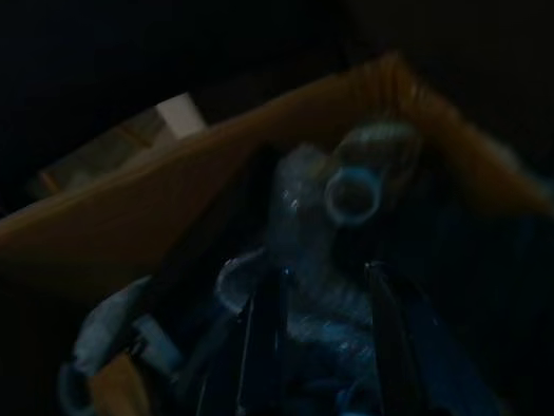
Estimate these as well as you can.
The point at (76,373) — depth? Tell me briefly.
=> The point at (76,373) has a depth from the camera of 398 mm.
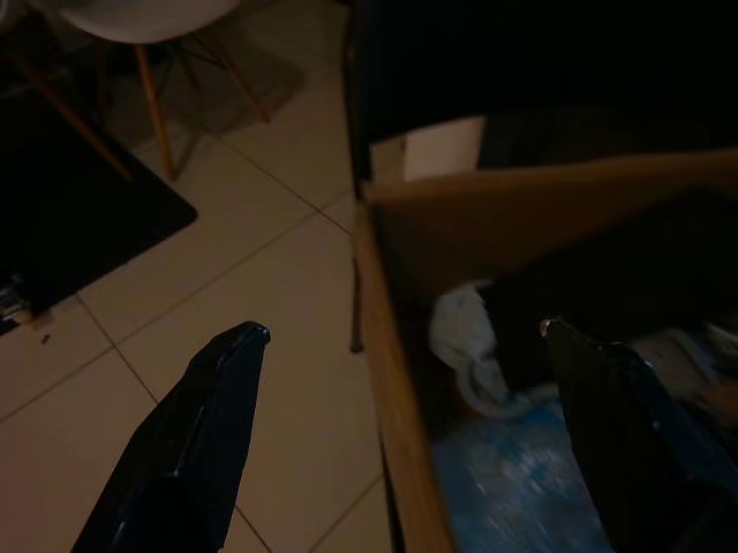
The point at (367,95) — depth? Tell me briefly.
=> The point at (367,95) has a depth from the camera of 444 mm.
